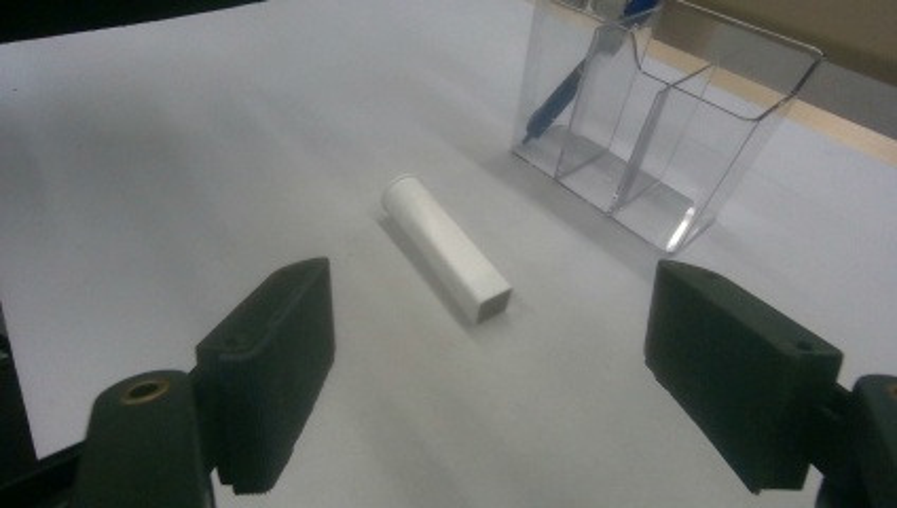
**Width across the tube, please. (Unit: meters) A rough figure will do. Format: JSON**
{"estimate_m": 0.02}

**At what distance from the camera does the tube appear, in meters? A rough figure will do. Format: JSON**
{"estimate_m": 0.22}

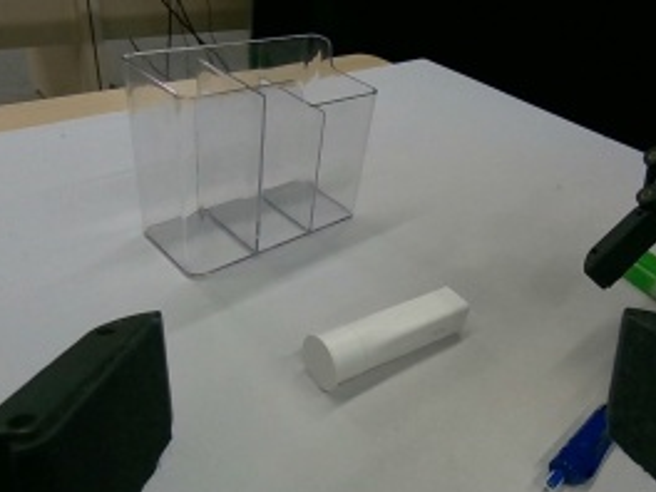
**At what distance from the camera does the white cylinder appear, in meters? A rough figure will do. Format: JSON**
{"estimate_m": 0.25}

